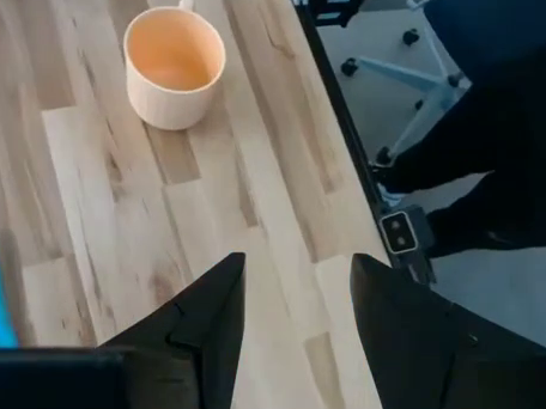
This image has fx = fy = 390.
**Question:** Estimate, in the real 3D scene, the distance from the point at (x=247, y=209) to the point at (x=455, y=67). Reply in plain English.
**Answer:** Approximately 1.65 m.

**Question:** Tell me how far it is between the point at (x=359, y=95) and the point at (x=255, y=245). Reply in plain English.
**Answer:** My estimate is 1.34 m.

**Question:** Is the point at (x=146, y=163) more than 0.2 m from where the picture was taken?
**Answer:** yep

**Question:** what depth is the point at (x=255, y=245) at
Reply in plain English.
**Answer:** It's roughly 0.41 m from the lens.

